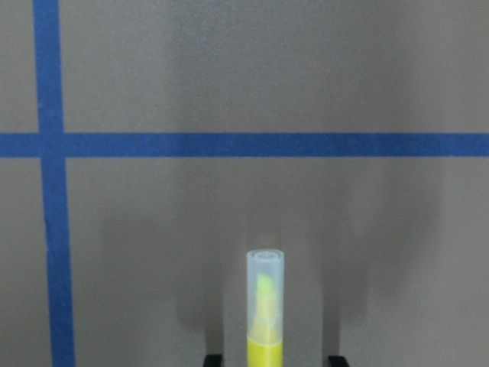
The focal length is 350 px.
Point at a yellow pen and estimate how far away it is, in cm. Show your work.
Location: (263, 263)
Edge pixels: (247, 308), (283, 308)
Size in pixels = 283 - 247 = 36 px
Actual size ≈ 1.5 cm
Distance = focal length * actual size / size in pixels = 350 * 1.5 / 36 = 14.6 cm
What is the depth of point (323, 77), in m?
0.146
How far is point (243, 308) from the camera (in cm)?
15.6
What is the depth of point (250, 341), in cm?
14.8
